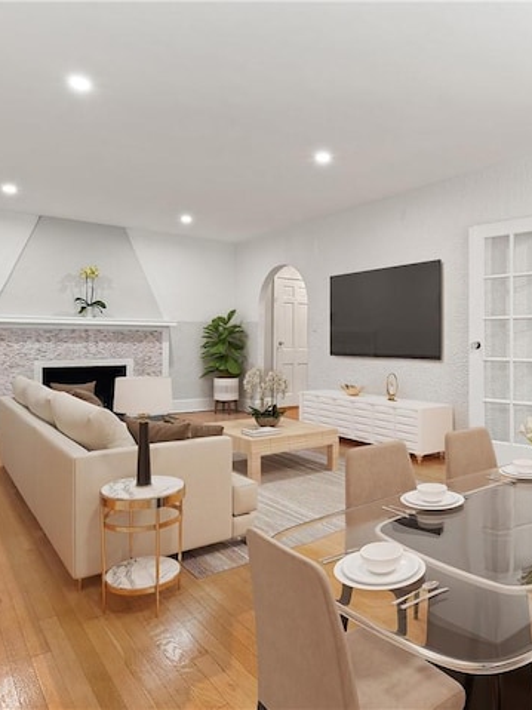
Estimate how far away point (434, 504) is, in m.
1.811
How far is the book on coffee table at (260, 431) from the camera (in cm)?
432.2
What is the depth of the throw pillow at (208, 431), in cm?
292.4
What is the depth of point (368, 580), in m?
1.267
